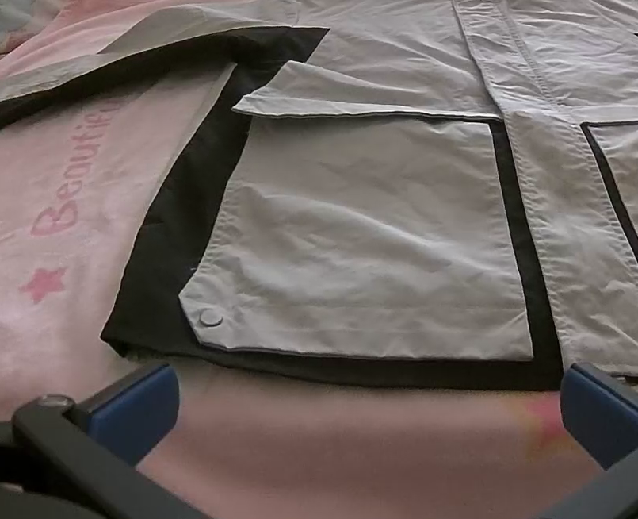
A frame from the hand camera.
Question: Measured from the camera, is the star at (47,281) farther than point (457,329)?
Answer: yes

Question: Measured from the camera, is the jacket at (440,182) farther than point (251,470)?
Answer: yes

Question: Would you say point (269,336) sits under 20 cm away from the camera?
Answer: no

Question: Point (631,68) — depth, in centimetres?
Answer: about 50.9 cm

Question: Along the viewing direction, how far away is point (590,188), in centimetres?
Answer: about 35.8 cm

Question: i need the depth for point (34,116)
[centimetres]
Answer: about 55.6 cm

